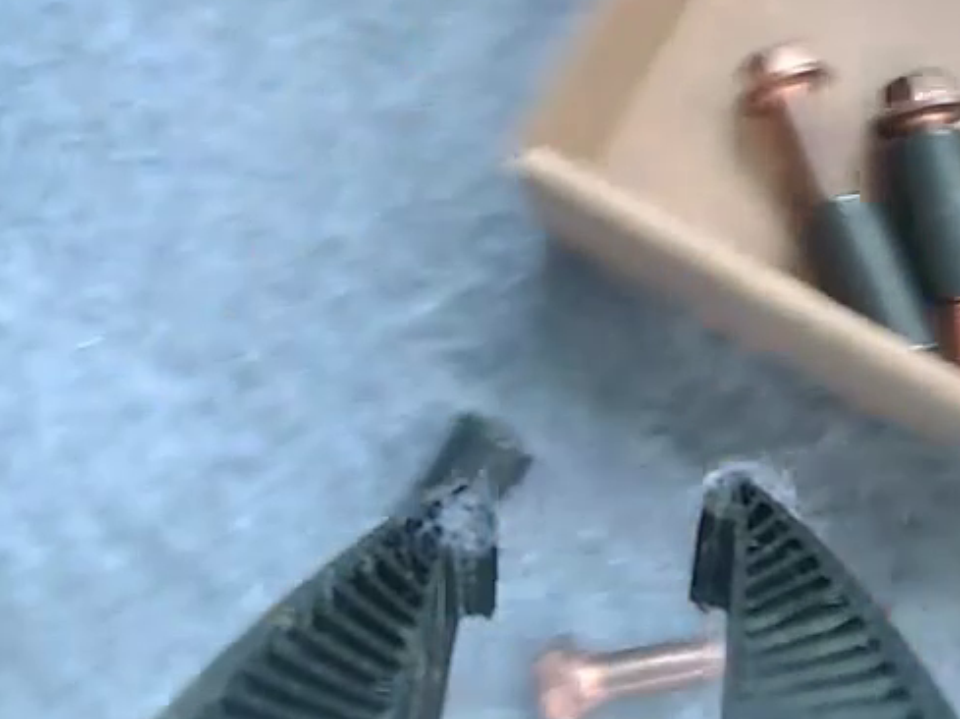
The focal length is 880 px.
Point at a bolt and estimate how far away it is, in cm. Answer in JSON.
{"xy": [578, 680], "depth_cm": 17.6}
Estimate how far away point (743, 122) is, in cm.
20.2
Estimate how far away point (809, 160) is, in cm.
18.7
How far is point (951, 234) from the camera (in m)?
0.177
